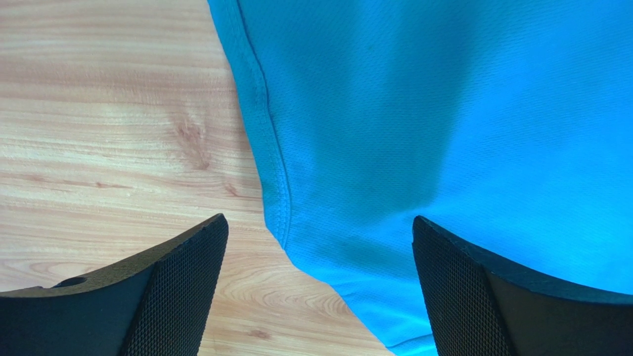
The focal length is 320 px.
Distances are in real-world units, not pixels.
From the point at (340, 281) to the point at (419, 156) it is 94mm.
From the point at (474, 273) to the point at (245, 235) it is 132mm.
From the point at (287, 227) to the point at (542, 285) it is 124mm.
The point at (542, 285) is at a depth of 72mm.
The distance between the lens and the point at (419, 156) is 144mm.
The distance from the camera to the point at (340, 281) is 196mm.
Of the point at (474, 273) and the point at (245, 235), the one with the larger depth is the point at (245, 235).
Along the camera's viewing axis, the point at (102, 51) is 132mm out.
